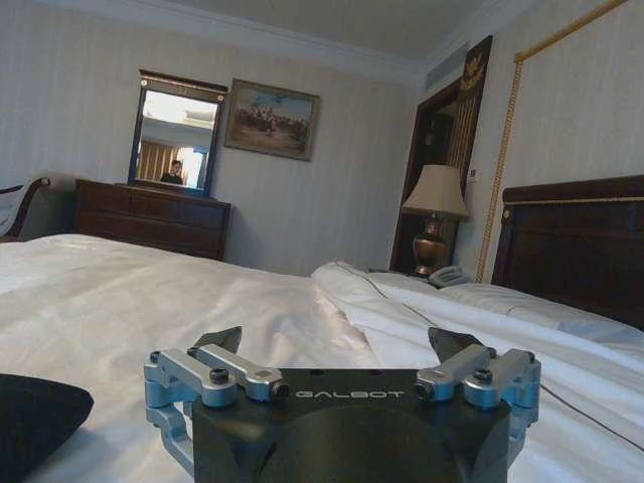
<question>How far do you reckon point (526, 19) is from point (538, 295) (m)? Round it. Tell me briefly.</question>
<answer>The real-world distance between point (526, 19) and point (538, 295) is approximately 1.62 meters.</answer>
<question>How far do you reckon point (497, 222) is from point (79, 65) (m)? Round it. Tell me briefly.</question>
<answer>The real-world distance between point (497, 222) and point (79, 65) is approximately 3.52 meters.</answer>
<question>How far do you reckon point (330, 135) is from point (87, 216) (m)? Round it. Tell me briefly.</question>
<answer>The real-world distance between point (330, 135) and point (87, 216) is approximately 2.16 meters.</answer>
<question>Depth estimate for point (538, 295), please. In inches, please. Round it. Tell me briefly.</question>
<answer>Along the camera's viewing axis, point (538, 295) is 70 inches out.</answer>
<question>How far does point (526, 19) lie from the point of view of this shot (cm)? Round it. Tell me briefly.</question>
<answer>The distance from the camera to point (526, 19) is 226 centimeters.</answer>
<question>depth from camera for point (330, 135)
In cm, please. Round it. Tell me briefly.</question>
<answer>Looking through the camera, point (330, 135) is about 368 centimeters away.</answer>
